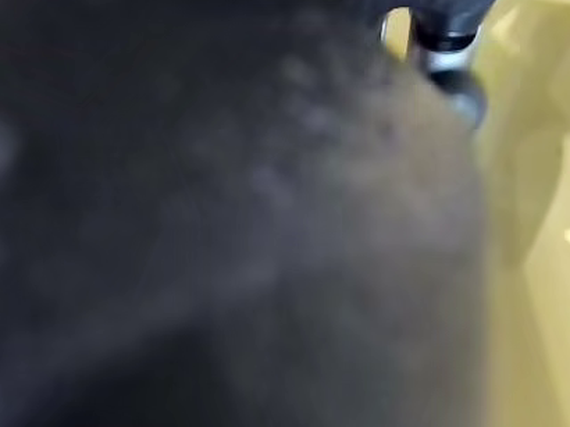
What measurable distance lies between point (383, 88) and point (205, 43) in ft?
0.088

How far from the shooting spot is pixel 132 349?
43 millimetres

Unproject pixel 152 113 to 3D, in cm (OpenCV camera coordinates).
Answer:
(-1.4, -1.0, 4.7)

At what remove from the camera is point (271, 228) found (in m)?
0.050

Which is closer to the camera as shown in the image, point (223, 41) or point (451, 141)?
point (223, 41)

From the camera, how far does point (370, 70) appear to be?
0.063 meters

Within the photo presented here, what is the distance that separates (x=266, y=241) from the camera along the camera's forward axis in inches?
1.96

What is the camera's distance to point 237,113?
5.1cm

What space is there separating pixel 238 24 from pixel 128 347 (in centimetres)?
3.8

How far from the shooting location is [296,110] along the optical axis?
2.16 inches

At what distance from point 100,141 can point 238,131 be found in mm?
14

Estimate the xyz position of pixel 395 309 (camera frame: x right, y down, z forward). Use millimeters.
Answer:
(15, 13, 58)

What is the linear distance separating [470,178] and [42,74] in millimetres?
66

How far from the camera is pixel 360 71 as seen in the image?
2.44 inches

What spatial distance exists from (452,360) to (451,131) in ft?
0.126

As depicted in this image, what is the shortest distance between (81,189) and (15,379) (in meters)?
0.017

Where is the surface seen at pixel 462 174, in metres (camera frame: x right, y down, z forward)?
(0.032, -0.007, 0.076)

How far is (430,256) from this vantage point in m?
0.065

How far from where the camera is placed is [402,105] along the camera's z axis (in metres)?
0.066

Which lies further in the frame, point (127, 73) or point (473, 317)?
point (473, 317)

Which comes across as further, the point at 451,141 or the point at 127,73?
the point at 451,141
